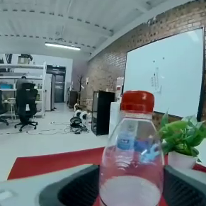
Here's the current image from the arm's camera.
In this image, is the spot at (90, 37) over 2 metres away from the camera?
yes
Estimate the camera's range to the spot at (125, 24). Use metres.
2.37
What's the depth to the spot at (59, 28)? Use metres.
3.03
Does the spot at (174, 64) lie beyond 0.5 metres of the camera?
yes
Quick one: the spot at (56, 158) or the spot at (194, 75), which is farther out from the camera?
spot at (194, 75)
